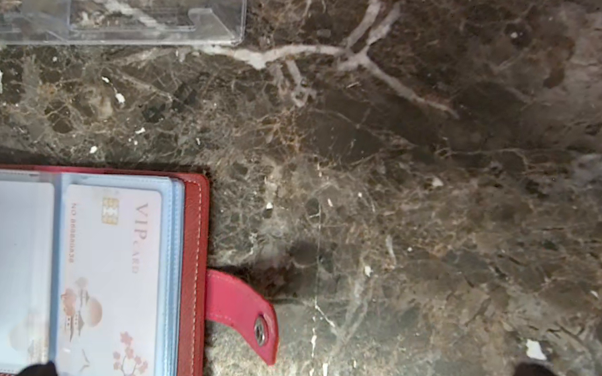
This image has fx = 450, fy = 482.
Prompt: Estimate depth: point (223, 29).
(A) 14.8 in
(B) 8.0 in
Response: B

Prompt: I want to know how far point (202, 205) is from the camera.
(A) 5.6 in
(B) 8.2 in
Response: B

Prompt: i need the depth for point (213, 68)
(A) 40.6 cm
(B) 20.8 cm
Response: B

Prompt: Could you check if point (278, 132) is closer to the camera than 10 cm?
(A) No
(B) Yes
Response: A

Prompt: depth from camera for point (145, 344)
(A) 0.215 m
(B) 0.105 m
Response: A

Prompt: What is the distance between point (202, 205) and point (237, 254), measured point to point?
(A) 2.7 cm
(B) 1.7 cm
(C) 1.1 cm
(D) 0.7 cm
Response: A

